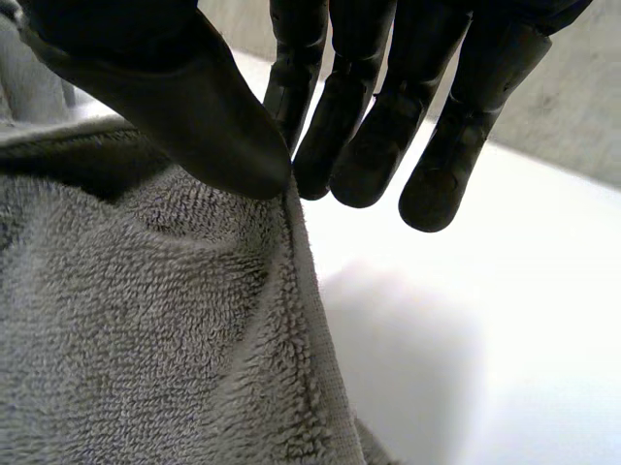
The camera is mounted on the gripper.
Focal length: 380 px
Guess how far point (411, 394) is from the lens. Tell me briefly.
Roughly 18.4 cm.
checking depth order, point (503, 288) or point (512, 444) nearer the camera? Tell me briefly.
I'd say point (512, 444).
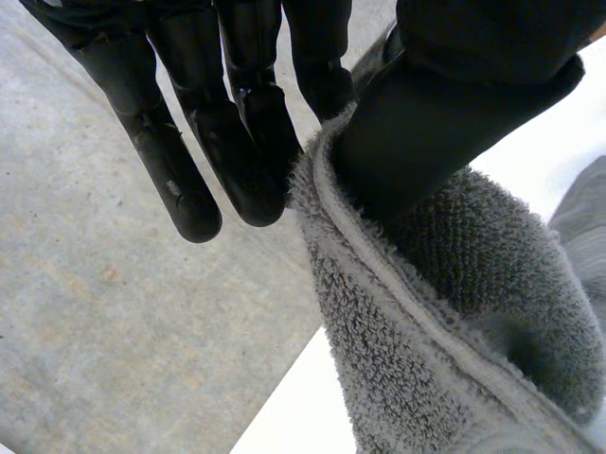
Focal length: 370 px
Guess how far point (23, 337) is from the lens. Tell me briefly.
Roughly 66.9 cm.
